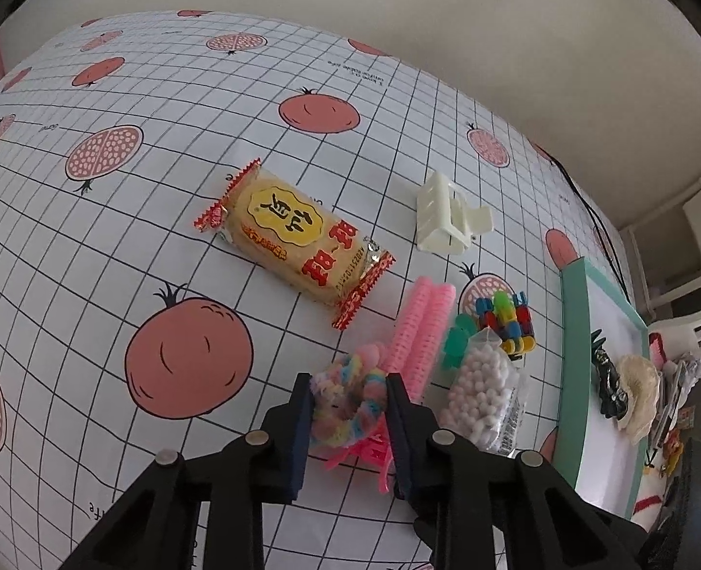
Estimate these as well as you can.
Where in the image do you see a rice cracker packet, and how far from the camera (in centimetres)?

294,242, 14.5 centimeters

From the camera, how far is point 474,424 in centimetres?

11.5 centimeters.

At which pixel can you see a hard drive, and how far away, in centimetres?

Hard drive not visible.

